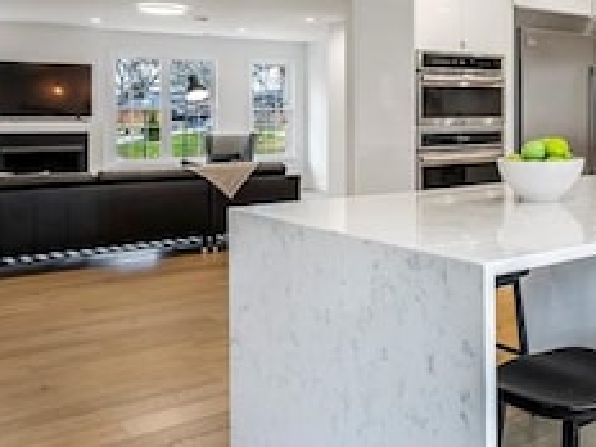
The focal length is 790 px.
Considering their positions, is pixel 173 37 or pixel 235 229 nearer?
pixel 235 229

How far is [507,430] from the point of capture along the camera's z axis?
295cm

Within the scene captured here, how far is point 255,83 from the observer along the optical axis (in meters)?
11.7

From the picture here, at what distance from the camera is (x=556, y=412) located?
166 centimetres

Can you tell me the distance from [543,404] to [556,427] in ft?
4.70

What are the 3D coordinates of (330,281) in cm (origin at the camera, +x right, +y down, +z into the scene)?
(9, 14, 206)

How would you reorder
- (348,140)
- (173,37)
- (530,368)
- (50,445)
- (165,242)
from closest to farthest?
(530,368)
(50,445)
(348,140)
(165,242)
(173,37)

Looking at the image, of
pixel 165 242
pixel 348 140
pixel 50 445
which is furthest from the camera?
pixel 165 242

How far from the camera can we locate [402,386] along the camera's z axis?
1816 mm

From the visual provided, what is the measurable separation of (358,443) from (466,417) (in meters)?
0.43

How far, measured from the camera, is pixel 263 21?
885cm

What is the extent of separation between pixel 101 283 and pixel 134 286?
11.0 inches

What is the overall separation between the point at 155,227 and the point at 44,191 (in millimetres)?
835

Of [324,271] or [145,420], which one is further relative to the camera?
[145,420]

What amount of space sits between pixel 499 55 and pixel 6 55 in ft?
22.6

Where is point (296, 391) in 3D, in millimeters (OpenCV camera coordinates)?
(16, 449, 2258)

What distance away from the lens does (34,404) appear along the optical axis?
368 centimetres

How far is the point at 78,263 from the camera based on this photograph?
267 inches

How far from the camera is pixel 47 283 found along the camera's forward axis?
6067 mm

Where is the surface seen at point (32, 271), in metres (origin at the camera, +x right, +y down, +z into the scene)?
(-1.87, 0.31, 6.56)

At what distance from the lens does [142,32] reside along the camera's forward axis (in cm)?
1072

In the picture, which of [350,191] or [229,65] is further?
[229,65]

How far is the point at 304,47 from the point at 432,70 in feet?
23.5
